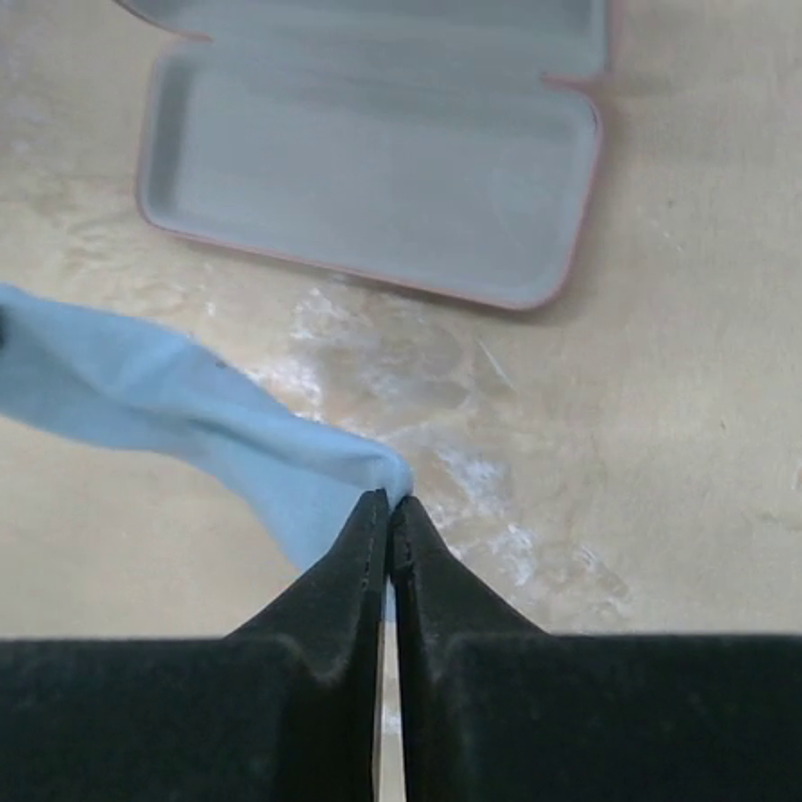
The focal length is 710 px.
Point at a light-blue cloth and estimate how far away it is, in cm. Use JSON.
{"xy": [103, 378], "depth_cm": 15.2}
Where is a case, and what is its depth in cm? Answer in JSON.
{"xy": [401, 142], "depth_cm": 24.2}
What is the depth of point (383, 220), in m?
0.246
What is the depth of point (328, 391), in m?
0.264
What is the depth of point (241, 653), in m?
0.034
